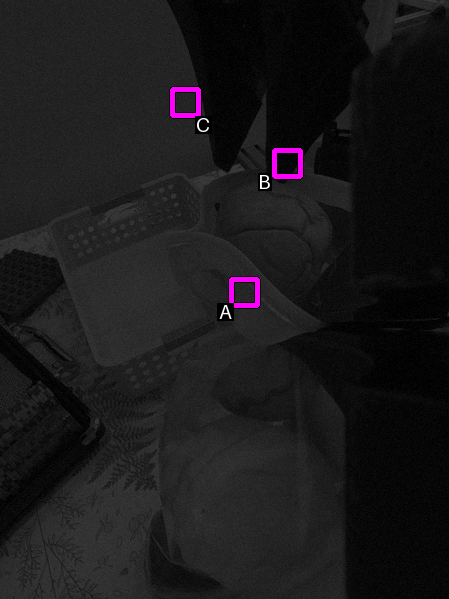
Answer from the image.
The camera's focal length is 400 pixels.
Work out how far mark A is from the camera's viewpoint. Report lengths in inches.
5.0
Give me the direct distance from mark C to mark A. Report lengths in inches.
26.9
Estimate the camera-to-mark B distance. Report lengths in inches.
9.1
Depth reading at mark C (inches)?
28.2
